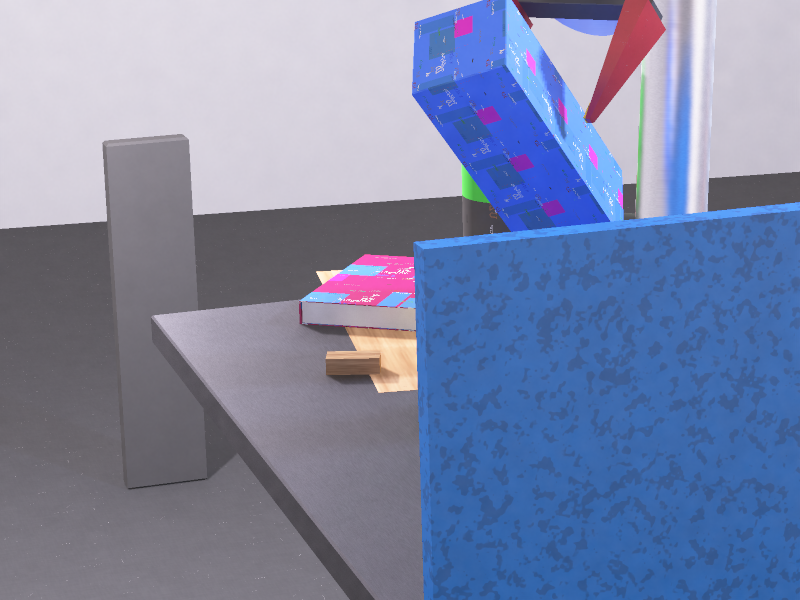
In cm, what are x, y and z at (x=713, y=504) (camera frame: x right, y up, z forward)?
(20.0, -13.1, 152.0)

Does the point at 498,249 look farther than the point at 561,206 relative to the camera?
No

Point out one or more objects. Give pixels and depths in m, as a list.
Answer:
- block (353,362): 2.161 m

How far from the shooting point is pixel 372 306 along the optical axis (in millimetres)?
2305

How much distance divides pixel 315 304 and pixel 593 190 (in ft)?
2.128

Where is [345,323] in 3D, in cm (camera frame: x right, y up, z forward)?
(-5.3, -2.3, 231.9)

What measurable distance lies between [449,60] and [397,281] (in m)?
0.764

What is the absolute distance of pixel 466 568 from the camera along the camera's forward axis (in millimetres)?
1479

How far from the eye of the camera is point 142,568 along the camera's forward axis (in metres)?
3.558

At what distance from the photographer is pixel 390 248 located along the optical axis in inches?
213.55

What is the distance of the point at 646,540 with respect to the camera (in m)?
1.512

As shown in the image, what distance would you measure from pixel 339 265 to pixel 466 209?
10.308ft

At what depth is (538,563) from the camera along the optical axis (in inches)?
58.77

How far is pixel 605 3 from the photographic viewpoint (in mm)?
1741

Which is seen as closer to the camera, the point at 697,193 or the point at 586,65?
the point at 697,193

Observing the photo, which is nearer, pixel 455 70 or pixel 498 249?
pixel 498 249

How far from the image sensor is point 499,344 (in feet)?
4.752

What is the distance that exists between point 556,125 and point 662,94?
32.5 centimetres
